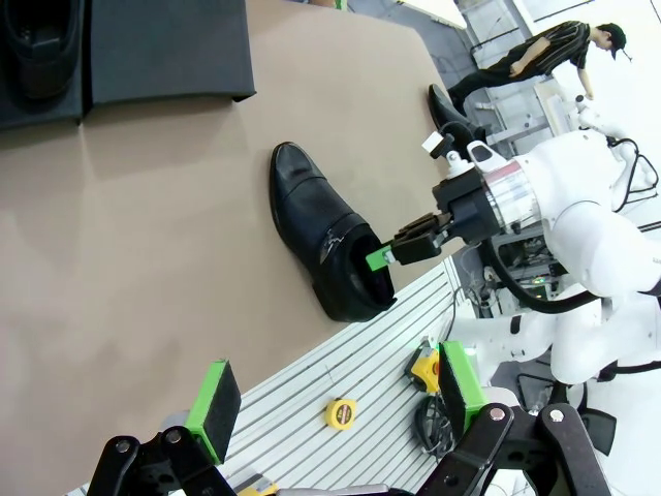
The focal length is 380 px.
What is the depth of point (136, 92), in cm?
34.3
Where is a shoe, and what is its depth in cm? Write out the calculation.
Pixel: (317, 226)
Edge pixels: (276, 148), (375, 314)
Span in the image = √((375 − 276)² + (314 − 148)²) = 193 px
Physical span ≈ 27.0 cm
Distance = focal length × physical span ÷ span in the image = 380 × 27.0 ÷ 193 = 53.2 cm
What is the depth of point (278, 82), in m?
0.562
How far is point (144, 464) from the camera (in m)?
0.088
